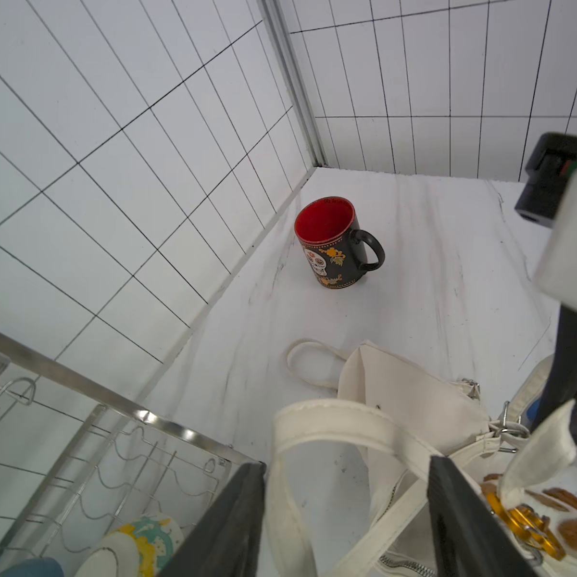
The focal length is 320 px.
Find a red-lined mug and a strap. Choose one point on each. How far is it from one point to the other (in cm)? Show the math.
Red-lined mug: at (340, 267), depth: about 52.5 cm
Strap: at (302, 341), depth: about 51.6 cm
Gap in the image plane: about 12.7 cm
Depth gap = 52.5 - 51.6 = 0.9 cm
Total distance = sqrt(gap in the image plane^2 + depth gap^2) = sqrt(12.7^2 + 0.9^2) = 12.7 cm
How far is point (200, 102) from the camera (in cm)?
55.2
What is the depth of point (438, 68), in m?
0.572
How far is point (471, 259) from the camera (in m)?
0.528
